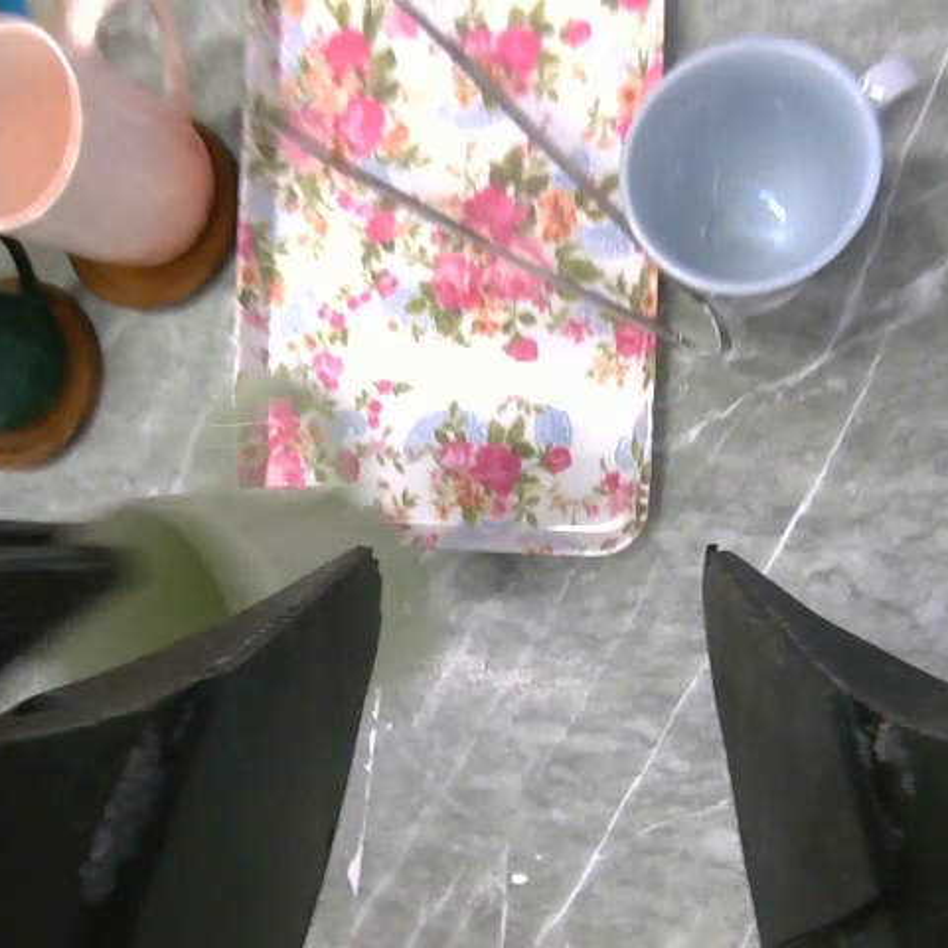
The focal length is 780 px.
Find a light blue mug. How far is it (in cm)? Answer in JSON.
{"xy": [753, 149], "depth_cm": 30.3}
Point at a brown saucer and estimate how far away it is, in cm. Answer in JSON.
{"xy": [164, 285], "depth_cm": 41.1}
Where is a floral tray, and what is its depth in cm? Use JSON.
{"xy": [476, 399], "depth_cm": 37.7}
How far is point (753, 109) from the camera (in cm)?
28.0
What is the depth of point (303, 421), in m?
0.400
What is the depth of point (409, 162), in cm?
38.6
